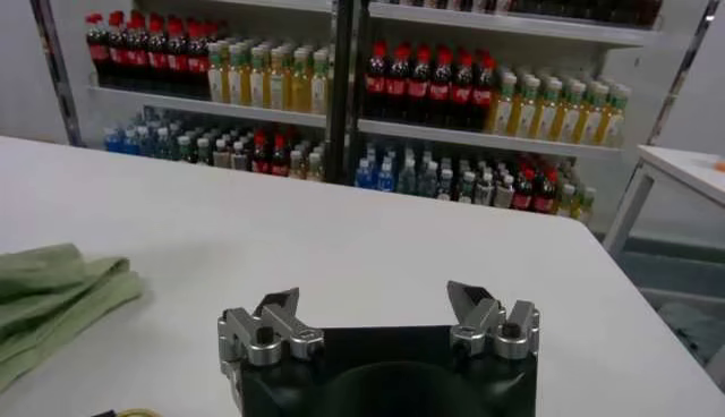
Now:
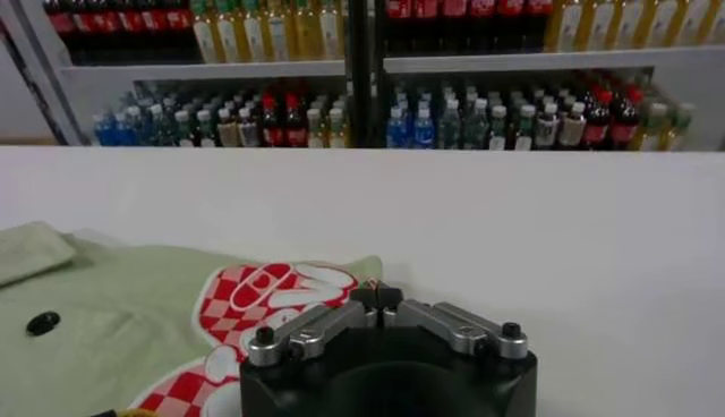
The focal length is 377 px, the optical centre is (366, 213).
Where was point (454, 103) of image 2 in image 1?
[411, 162]
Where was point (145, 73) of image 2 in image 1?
[160, 101]
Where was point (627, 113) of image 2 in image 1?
[546, 189]
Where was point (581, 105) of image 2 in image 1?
[511, 178]
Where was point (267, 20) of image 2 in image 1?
[269, 76]
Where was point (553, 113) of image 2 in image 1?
[489, 181]
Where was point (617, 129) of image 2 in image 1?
[538, 201]
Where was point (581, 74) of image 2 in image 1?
[518, 154]
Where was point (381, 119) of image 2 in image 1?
[351, 167]
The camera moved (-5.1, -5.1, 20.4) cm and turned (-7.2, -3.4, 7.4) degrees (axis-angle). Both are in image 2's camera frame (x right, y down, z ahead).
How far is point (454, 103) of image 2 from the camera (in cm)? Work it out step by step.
Match in image 1: (411, 162)
Lens distortion: small
Corrected for the turn = (411, 162) rotated by (7.2, 3.4, -7.4) degrees = (425, 105)
Parallax in x = 425 - 454 = -29 px
Pixels from centre = 425 - 366 = 59 px
Depth = (focal length · move right - pixels from centre · move ahead) / parallax = (377 · (-5.1) - 59 · 20.4) / (-29) = (-1922.7 - 1203.6) / (-29) = -3126.3 / (-29) = 107.8 cm
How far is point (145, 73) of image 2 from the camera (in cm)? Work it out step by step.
Match in image 1: (160, 101)
Lens distortion: small
Corrected for the turn = (160, 101) rotated by (7.2, 3.4, -7.4) degrees = (165, 79)
Parallax in x = 165 - 145 = 20 px
Pixels from centre = 165 - 366 = -201 px
Depth = (focal length · move right - pixels from centre · move ahead) / parallax = (377 · (-5.1) - (-201) · 20.4) / 20 = (-1922.7 - (-4100.4)) / 20 = 2177.7 / 20 = 108.9 cm
